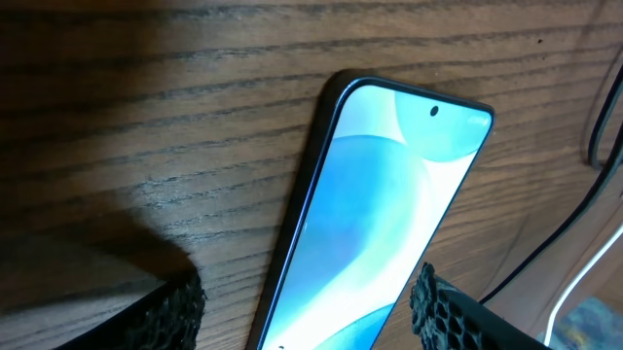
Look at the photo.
What forward distance along the gripper's pointing direction separates the fingertips from the phone @ (399, 134)?
(1) 0.5 cm (2) 2.2 cm (3) 0.3 cm (4) 1.1 cm
-> 2
From the wrist camera, does the phone @ (399, 134) show up left or right of the gripper?
(1) right (2) left
-> 1
